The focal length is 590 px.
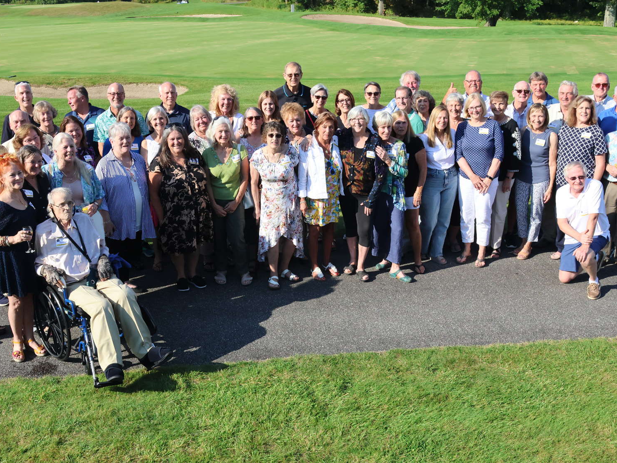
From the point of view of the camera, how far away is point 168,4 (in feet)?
172

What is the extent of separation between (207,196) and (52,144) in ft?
6.24

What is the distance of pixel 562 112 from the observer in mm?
8003

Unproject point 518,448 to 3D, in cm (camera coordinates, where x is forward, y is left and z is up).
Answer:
(410, -144, -149)

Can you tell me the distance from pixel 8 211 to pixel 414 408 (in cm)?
376

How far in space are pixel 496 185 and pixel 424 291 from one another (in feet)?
6.15

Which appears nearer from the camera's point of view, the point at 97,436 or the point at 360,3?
the point at 97,436

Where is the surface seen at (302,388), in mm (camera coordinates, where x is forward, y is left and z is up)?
(4704, 47, -1257)

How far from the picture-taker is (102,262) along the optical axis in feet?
16.7

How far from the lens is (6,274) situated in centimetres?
495

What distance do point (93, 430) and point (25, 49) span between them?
2543 centimetres

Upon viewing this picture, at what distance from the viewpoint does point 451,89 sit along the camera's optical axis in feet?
28.1

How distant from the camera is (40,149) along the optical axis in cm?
612

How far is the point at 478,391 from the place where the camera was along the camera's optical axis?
4698 mm

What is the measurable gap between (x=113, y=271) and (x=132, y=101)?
10.3m

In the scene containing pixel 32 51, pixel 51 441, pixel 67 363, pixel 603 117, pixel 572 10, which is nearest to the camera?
pixel 51 441

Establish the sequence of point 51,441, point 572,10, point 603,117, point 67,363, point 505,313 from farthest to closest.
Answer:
1. point 572,10
2. point 603,117
3. point 505,313
4. point 67,363
5. point 51,441

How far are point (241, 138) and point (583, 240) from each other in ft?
13.4

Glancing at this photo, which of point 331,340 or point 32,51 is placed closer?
point 331,340

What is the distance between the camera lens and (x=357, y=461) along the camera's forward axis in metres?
3.96

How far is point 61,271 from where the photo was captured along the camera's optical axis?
5.01 metres

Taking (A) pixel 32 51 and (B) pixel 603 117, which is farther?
(A) pixel 32 51

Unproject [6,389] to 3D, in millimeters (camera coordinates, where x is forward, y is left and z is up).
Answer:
(4645, 2466, -1290)
